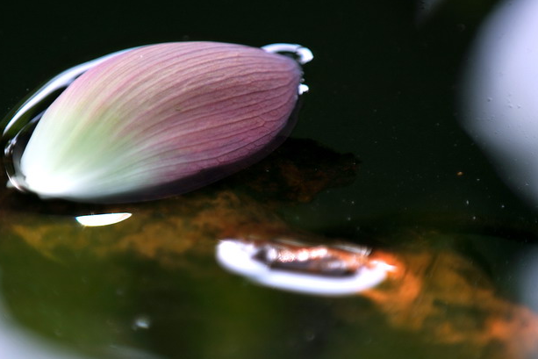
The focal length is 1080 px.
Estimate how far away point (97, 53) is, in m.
0.317
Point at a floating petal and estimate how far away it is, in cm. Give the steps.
Pixel: (161, 121)
Edges: (16, 166), (311, 58)
Size in the image = √((311 - 16)² + (166 - 58)²) = 314 px
True size ≈ 8.0 cm
Distance = focal length × true size / size in the image = 1080 × 8.0 / 314 = 27.5 cm
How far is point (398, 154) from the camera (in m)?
0.297
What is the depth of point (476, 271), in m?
0.276
